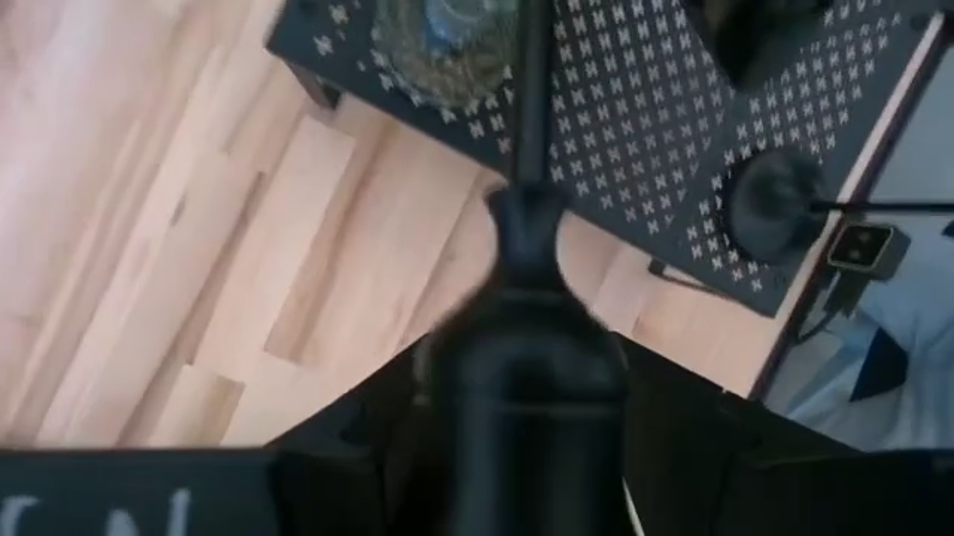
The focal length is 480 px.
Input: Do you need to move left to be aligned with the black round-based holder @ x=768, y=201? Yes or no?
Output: no
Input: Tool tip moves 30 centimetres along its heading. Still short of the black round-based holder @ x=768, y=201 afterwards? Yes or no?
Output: no
